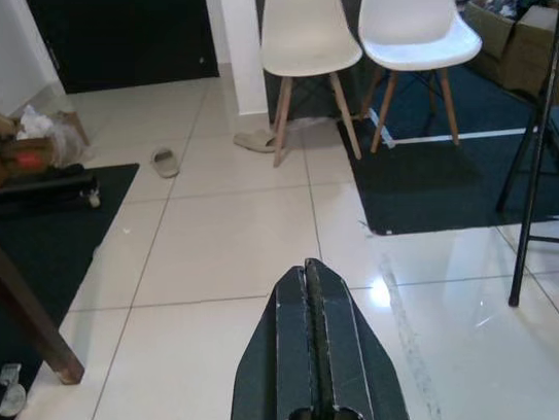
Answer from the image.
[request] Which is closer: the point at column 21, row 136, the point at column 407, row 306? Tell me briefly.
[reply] I'd say the point at column 407, row 306.
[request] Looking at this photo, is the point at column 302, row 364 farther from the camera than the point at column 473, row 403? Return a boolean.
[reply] false
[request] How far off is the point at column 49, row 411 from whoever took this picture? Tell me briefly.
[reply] The depth is 88.2 centimetres.
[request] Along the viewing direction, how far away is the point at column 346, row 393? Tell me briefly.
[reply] Around 6.6 centimetres.
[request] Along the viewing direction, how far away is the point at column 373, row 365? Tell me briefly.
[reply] It's about 7.5 centimetres away.
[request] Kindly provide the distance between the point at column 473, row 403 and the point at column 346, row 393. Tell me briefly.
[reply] 95.0 centimetres or so.
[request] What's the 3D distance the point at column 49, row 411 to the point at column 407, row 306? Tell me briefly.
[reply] Straight line: 85.2 centimetres.
